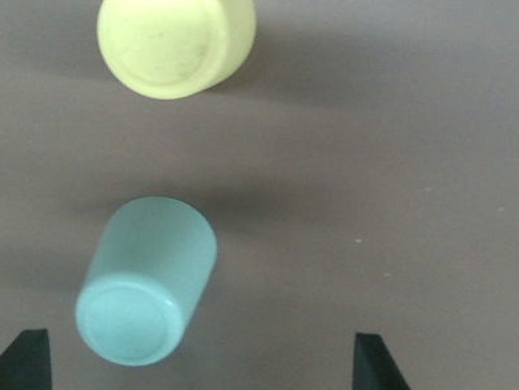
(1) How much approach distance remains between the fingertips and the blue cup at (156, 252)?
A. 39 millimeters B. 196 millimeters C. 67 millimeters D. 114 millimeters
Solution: D. 114 millimeters
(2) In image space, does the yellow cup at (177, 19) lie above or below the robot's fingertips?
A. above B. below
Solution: A. above
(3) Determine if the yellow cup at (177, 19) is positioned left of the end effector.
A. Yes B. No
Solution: A. Yes
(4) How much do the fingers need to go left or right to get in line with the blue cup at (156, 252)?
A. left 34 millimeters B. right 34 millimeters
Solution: A. left 34 millimeters
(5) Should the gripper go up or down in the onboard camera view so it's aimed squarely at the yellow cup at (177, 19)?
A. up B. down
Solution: A. up
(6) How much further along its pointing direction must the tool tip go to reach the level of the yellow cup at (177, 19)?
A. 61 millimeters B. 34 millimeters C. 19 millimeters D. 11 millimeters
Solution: A. 61 millimeters
